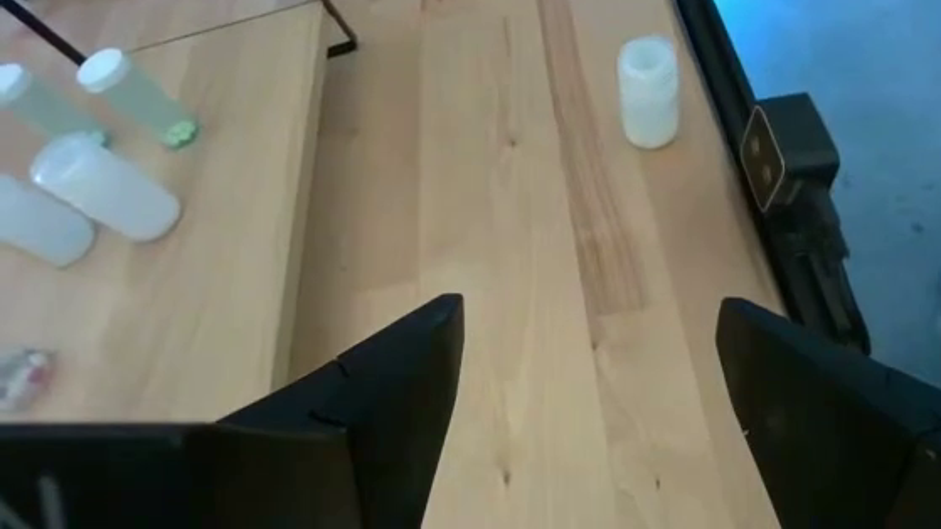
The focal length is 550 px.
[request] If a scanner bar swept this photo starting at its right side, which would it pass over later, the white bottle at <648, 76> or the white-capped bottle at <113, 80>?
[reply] The white-capped bottle.
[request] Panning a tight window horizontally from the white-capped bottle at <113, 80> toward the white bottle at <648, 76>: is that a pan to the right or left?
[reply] Right.
